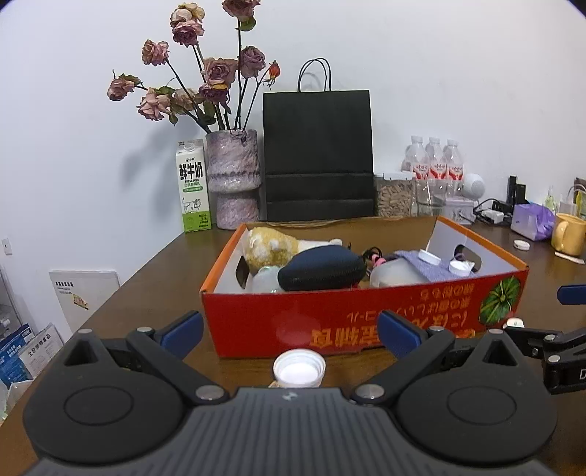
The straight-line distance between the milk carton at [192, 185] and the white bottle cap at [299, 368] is 567 millimetres.
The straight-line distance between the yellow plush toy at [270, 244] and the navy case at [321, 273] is 120 millimetres.
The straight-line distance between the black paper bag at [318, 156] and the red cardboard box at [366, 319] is 478 millimetres.
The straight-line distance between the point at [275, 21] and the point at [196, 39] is 314 millimetres.
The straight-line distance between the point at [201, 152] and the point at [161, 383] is 660 millimetres.
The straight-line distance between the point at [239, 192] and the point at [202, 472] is 635 millimetres.
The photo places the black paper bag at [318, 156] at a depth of 612 millimetres.
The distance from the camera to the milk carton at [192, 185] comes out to 646 millimetres.
